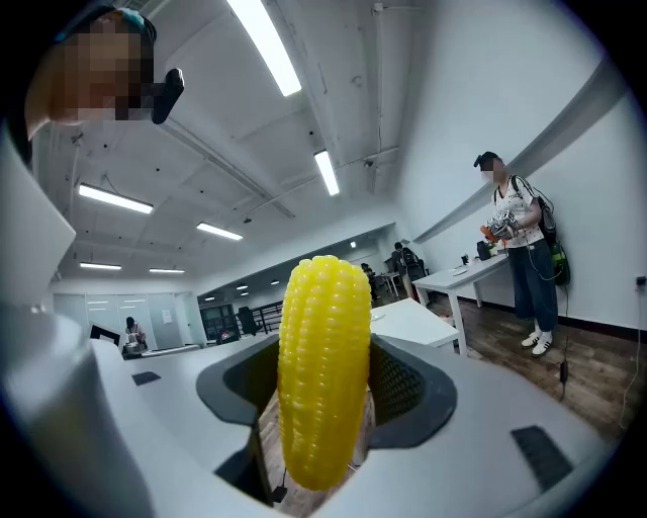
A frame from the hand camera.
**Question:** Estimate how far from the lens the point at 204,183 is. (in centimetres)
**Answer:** ~244.9 centimetres

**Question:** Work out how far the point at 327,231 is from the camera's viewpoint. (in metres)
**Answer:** ~4.280 metres

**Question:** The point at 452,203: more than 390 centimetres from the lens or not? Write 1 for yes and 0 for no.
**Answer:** 0

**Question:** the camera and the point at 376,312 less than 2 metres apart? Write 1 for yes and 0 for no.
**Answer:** 1

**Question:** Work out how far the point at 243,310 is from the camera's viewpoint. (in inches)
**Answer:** ~175.1 inches

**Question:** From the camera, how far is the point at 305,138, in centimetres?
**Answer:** ~218.8 centimetres

